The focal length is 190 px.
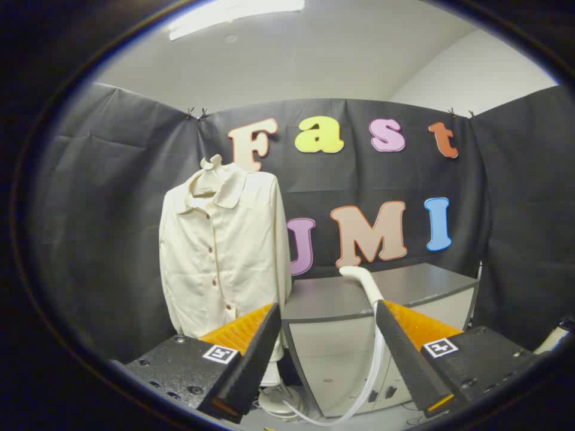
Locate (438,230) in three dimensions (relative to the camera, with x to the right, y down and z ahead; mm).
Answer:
(741, 82, 740)

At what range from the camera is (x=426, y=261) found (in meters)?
0.746

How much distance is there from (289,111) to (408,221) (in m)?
0.908

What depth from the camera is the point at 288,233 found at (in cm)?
86.7

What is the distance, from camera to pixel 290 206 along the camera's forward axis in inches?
34.34

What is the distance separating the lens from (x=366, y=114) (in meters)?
0.837

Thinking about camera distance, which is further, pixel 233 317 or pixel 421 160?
pixel 421 160

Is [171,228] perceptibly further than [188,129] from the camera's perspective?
No

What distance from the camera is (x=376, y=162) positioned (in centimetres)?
81.8

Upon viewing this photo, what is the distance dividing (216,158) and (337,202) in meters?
0.551

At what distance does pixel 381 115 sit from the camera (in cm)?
82.2

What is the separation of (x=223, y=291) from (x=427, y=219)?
3.038 ft

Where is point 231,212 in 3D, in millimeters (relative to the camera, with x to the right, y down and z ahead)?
(-149, -9, 496)

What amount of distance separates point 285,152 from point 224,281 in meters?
0.706

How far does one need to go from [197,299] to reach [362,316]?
0.452 meters

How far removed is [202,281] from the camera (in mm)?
476

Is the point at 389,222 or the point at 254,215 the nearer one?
the point at 254,215

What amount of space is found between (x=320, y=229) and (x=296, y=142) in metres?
0.499

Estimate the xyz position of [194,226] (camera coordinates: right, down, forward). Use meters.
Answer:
(-0.268, 0.033, 0.506)

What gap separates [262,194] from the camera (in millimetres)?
503

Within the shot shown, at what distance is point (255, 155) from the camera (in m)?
0.921
